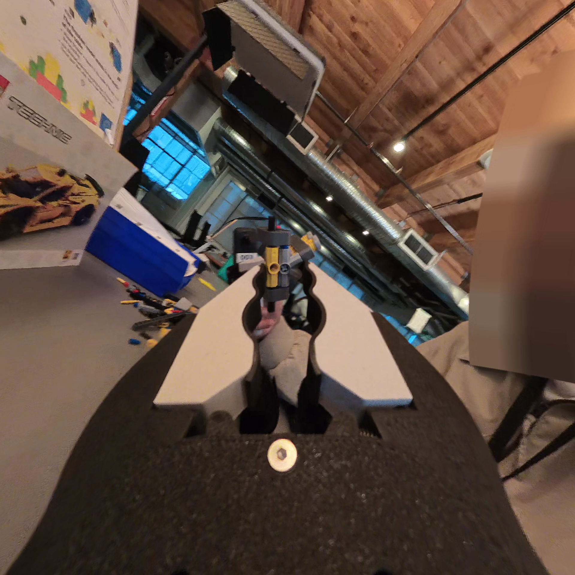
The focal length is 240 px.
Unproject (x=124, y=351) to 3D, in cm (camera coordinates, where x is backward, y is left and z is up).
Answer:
(-29.6, 20.0, -7.9)

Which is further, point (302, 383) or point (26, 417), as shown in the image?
point (302, 383)

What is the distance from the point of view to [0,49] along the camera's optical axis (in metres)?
0.221

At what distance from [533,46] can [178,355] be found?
3127 mm

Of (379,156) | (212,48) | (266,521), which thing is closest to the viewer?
(266,521)

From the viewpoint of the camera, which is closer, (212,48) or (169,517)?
(169,517)

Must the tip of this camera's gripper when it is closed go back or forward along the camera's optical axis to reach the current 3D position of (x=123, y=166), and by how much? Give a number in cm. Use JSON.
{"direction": "forward", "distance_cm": 22.2}

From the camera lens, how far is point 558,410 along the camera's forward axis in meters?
0.273

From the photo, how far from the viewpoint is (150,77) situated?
4.640m

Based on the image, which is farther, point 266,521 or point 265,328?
point 265,328

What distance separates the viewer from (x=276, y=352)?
47.0 centimetres

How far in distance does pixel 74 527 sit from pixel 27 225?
0.367 meters

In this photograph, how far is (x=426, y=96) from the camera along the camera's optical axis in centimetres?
257.5

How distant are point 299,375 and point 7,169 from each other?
0.469 metres

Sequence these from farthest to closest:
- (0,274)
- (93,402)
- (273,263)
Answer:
(0,274) > (93,402) > (273,263)

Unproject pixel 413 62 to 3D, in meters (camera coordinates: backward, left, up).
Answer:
(-2.247, -1.170, 2.096)

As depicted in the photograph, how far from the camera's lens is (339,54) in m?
2.792

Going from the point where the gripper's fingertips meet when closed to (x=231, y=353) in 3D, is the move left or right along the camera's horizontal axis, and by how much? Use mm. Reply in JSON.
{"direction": "left", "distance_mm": 18}

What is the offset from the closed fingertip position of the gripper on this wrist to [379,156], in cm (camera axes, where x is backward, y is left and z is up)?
(-283.7, -113.8, 161.3)

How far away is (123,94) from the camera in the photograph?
1.324 feet

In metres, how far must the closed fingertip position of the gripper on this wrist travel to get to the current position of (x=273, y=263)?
0.016

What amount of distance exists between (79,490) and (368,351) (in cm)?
7.6

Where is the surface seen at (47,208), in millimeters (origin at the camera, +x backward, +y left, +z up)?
(-289, 287, 95)

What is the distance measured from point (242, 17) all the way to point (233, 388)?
815 mm

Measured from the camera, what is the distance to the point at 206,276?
1204 mm

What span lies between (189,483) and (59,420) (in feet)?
0.693

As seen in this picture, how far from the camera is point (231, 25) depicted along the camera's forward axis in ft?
2.112
